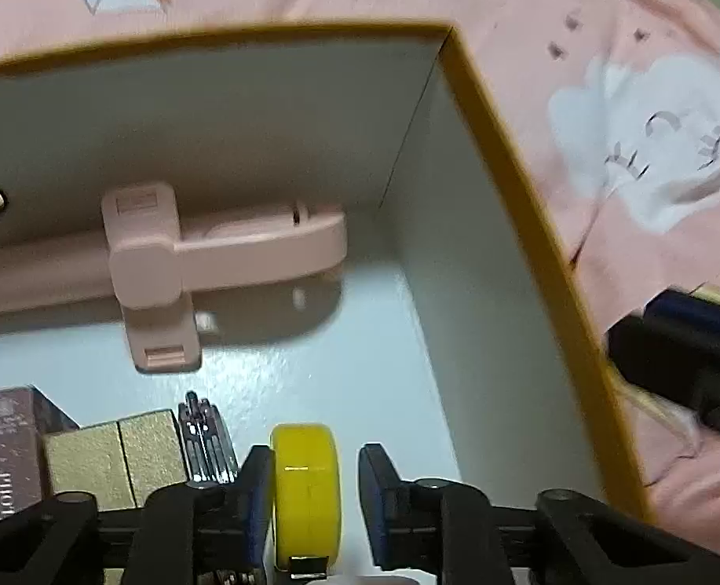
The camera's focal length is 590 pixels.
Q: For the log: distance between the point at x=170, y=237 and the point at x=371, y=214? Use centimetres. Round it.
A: My estimate is 10 centimetres.
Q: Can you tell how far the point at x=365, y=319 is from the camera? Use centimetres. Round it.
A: Looks like 26 centimetres.
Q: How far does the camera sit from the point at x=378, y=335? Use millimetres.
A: Around 253 millimetres.
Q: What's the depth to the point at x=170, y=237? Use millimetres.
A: I'd estimate 211 millimetres.
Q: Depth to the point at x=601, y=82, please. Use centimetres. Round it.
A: I'd estimate 34 centimetres.
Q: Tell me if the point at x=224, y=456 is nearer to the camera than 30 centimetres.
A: Yep
